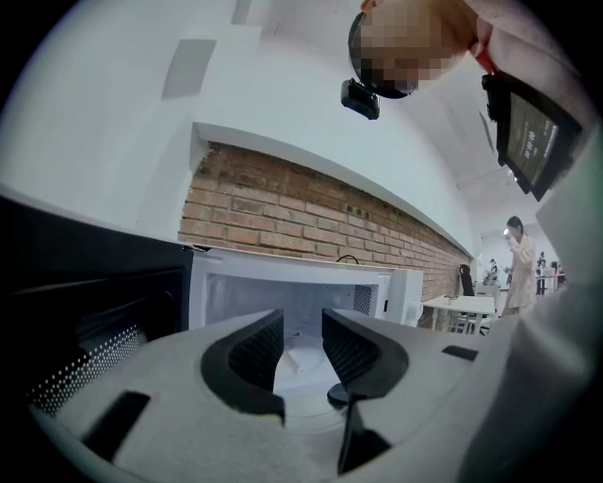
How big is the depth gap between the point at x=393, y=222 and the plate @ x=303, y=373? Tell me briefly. The point at x=393, y=222 is farther by 670mm.
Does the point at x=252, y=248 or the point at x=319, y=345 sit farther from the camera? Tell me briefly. The point at x=252, y=248 is further away.
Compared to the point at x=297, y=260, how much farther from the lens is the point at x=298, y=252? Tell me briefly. About 390mm further away.
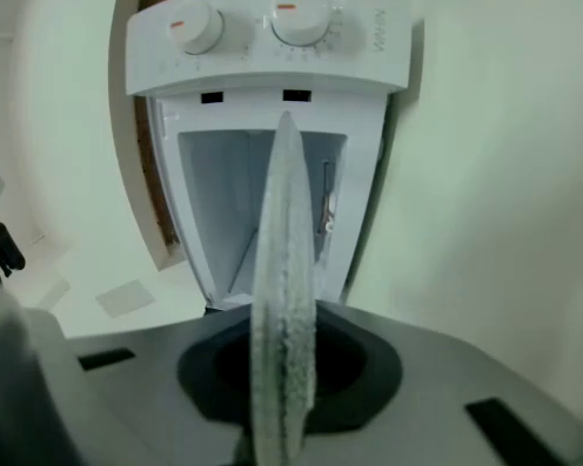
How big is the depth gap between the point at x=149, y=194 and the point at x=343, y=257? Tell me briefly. The point at x=149, y=194 is farther by 324mm.
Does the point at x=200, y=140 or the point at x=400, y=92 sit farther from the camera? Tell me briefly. The point at x=200, y=140 is further away.
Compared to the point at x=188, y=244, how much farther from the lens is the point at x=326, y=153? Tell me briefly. About 105mm further away.
